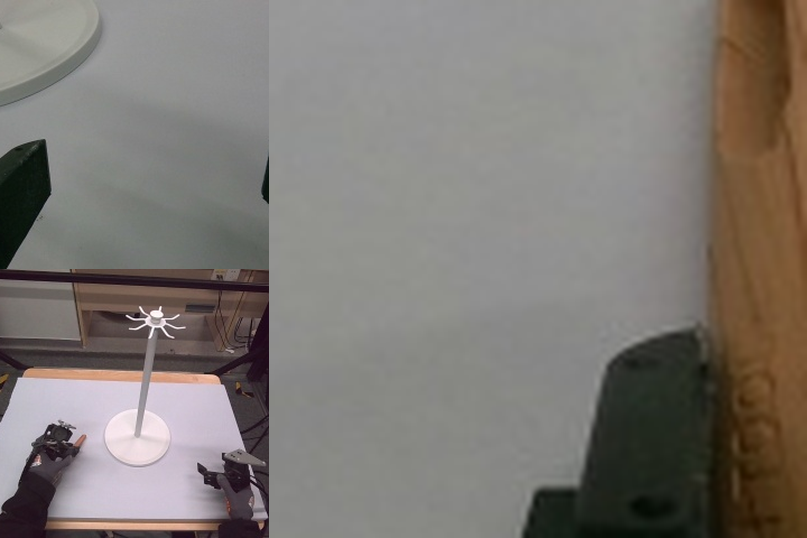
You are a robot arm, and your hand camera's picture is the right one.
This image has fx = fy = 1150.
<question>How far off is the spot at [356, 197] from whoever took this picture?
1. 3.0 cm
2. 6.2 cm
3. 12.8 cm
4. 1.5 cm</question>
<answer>3</answer>
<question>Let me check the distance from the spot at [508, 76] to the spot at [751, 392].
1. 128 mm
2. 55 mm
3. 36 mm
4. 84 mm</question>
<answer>2</answer>
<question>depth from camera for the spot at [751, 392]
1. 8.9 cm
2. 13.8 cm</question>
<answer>1</answer>
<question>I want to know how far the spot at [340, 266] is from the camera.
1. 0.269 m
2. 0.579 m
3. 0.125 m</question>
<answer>3</answer>
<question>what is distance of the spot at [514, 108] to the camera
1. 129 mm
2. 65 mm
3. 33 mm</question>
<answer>1</answer>
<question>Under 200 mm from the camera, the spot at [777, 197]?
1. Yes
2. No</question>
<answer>1</answer>
